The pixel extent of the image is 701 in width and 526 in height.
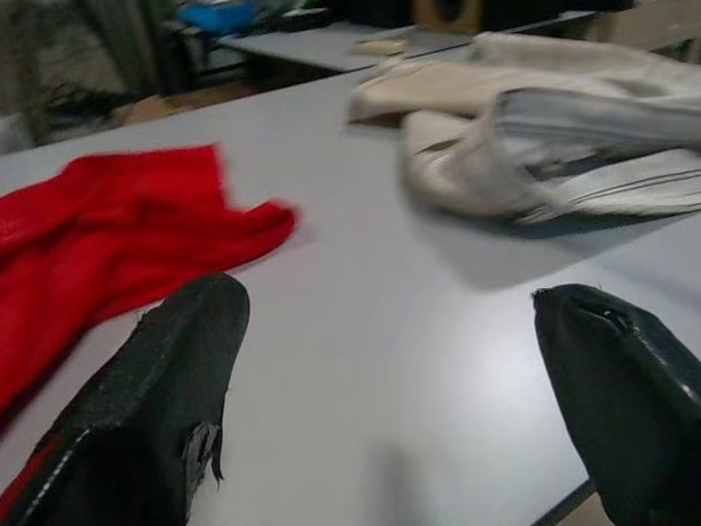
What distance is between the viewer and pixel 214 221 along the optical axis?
1.094 ft

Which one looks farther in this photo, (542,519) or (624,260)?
(624,260)

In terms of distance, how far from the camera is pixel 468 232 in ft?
1.11

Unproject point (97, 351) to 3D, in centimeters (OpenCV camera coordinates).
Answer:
(-14.8, 5.2, 27.0)

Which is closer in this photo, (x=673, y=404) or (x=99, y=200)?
(x=673, y=404)

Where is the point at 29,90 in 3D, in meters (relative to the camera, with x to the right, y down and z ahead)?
(-0.767, -0.412, 1.107)

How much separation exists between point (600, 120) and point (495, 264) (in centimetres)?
15.8

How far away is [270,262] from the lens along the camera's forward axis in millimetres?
335

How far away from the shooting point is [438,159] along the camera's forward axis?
350 millimetres

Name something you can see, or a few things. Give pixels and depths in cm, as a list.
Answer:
- grey striped garment (600, 153): 37.1 cm

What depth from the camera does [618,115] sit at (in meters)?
0.35

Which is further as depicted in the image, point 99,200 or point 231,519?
point 99,200

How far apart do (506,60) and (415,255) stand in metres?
0.39

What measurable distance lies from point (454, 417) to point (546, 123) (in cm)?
25.3

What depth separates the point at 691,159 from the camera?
36.7 centimetres

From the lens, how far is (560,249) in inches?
12.35

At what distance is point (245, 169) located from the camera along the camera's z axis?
0.49m
